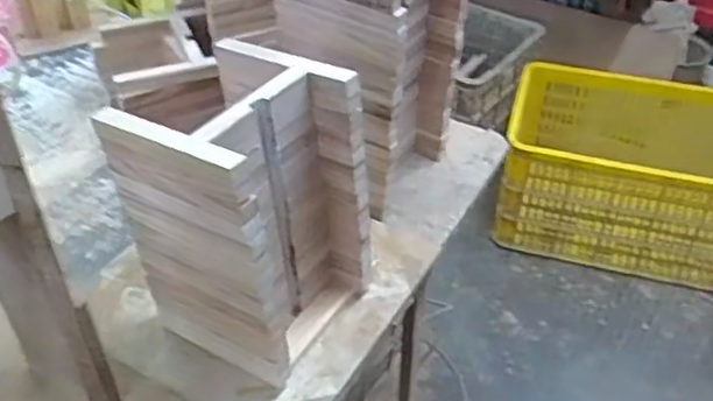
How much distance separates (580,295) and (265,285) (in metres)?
1.188

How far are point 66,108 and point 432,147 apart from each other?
0.530 m

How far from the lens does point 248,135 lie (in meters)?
0.571

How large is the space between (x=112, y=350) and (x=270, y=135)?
275mm

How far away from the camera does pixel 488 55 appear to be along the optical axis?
2042 millimetres

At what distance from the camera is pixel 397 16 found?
2.244ft

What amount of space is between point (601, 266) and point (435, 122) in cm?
94.3

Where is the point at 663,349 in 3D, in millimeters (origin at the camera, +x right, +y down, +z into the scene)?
(653, 316, 1519)

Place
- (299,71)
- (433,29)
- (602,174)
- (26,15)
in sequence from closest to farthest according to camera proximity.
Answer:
(299,71)
(433,29)
(26,15)
(602,174)

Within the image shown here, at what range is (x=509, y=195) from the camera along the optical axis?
1.588 metres

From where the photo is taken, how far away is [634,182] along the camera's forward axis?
57.84 inches

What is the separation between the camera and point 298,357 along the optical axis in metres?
0.691

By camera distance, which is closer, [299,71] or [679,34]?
[299,71]

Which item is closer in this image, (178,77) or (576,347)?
(178,77)

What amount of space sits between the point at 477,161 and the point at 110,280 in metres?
0.470

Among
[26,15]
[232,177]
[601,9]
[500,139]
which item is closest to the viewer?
[232,177]

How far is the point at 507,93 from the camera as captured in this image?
1.879 m

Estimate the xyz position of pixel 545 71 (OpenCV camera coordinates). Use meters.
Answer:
(0.467, -0.318, 1.763)

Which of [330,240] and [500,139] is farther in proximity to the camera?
[500,139]

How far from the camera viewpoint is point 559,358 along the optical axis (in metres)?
1.525

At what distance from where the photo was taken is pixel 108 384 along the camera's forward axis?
609 millimetres

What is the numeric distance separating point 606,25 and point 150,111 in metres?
1.473

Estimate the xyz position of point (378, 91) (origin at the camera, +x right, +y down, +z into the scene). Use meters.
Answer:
(0.023, -0.115, 0.755)
